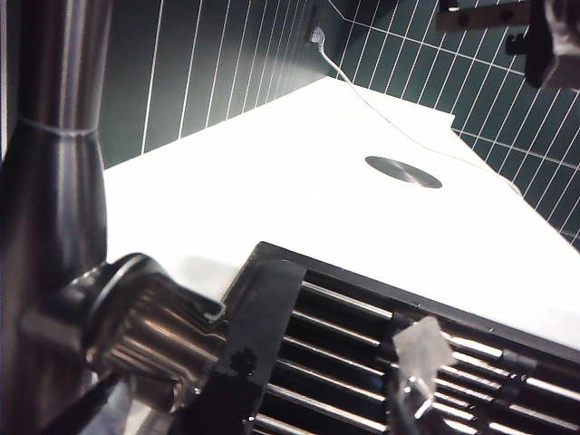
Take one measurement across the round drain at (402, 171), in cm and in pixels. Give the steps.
Physical size: about 16.3 cm
Edge pixels: (365, 159), (442, 184)
Size in pixels = sqrt((442 - 365)^2 + (184 - 159)^2) = 81 px
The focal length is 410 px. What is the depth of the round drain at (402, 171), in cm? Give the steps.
Depth = focal length * physical size / size in pixels = 410 * 16.3 / 81 = 82.5 cm
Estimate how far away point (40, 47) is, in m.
0.12
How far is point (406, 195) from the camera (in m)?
0.71
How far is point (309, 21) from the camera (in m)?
0.95
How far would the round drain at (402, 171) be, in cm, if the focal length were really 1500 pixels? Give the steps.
Depth = focal length * physical size / size in pixels = 1500 * 16.3 / 81 = 301.9 cm
